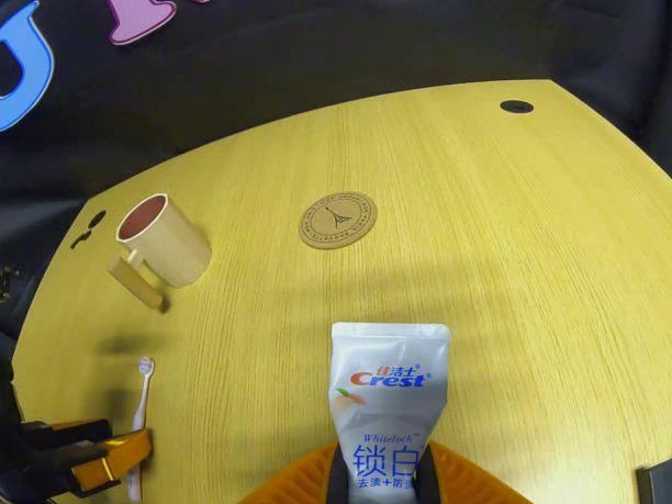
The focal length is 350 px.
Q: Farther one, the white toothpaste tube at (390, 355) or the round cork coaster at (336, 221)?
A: The round cork coaster.
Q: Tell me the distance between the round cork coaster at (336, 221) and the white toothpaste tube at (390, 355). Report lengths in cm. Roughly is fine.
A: 29 cm.
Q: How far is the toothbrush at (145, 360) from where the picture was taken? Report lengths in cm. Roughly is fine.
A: 32 cm.
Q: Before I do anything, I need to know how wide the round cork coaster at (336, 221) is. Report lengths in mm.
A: 91 mm.
